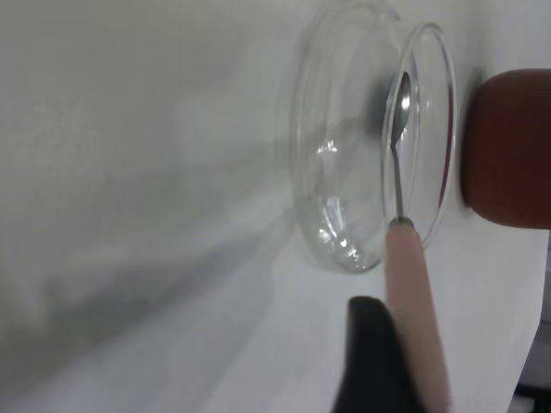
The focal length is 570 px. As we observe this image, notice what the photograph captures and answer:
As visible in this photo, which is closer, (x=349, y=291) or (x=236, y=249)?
(x=236, y=249)

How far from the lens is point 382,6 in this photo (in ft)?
0.706

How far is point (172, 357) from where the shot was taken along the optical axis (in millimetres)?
131

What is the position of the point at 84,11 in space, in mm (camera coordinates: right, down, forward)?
(-34, -35, 103)

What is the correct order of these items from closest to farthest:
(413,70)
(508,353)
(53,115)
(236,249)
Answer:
(53,115), (236,249), (413,70), (508,353)

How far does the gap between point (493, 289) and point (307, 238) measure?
0.338 meters

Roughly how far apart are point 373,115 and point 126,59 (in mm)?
124

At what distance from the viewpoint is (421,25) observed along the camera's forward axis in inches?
9.96

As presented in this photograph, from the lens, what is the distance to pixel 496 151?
0.305 m

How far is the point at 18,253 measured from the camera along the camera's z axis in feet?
0.313

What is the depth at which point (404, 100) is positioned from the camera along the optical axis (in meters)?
0.241

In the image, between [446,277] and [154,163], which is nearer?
[154,163]

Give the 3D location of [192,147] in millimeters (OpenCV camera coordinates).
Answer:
(-19, -14, 130)

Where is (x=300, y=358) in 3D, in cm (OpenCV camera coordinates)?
(0.8, 4.9, 18.5)

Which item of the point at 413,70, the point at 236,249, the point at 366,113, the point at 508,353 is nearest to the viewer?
the point at 236,249

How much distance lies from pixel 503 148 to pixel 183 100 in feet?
0.741

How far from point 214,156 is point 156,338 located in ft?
0.145

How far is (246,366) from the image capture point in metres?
0.158

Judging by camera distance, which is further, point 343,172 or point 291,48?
point 343,172

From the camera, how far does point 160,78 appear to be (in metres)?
0.120

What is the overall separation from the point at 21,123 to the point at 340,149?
0.119 meters

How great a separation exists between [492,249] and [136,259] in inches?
15.10

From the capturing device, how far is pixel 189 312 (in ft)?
0.442
